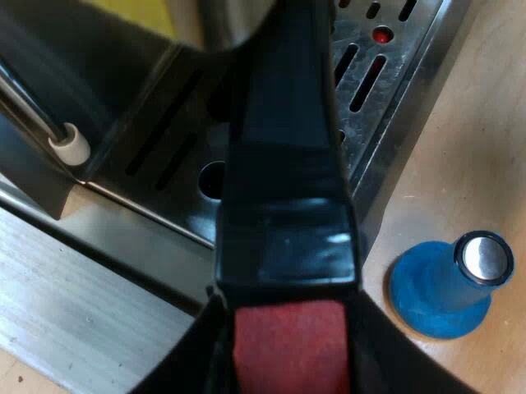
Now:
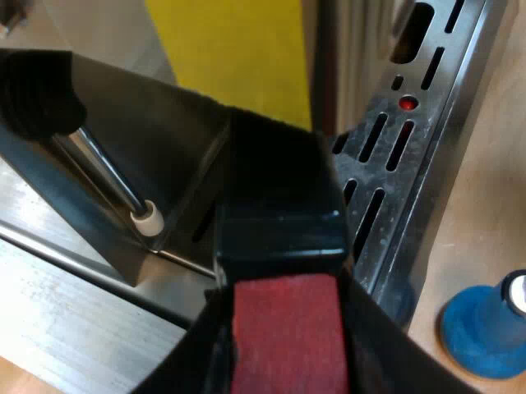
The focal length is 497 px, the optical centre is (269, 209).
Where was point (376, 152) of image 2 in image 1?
[341, 89]
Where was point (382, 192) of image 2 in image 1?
[342, 134]
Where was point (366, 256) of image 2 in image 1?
hidden
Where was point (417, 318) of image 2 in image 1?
[367, 270]
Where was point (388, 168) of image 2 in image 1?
[351, 108]
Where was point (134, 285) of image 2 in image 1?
[57, 218]
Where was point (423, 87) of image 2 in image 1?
[401, 18]
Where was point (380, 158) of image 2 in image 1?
[345, 95]
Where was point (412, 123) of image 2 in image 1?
[383, 58]
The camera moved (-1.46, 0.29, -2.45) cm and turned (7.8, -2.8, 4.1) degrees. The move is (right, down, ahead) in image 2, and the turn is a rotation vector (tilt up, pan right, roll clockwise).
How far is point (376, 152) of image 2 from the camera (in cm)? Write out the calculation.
Same point in image 1: (341, 89)
Lens distortion: small
Corrected for the turn = (341, 89) rotated by (-7.8, 2.8, -4.1) degrees = (358, 152)
Disparity in x = 358 - 376 = -18 px
Pixels from centre = 358 - 269 = 89 px
Depth = (focal length · move right - pixels from centre · move ahead) / disparity = (497 · (-1.46) - 89 · (-2.45)) / (-18) = (-725.62 - (-218.05)) / (-18) = -507.57 / (-18) = 28.2 cm
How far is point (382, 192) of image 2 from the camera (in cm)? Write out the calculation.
Same point in image 1: (342, 134)
Lens distortion: small
Corrected for the turn = (342, 134) rotated by (-7.8, 2.8, -4.1) degrees = (363, 196)
Disparity in x = 363 - 382 = -19 px
Pixels from centre = 363 - 269 = 94 px
Depth = (focal length · move right - pixels from centre · move ahead) / disparity = (497 · (-1.46) - 94 · (-2.45)) / (-19) = (-725.62 - (-230.3)) / (-19) = -495.32 / (-19) = 26.1 cm
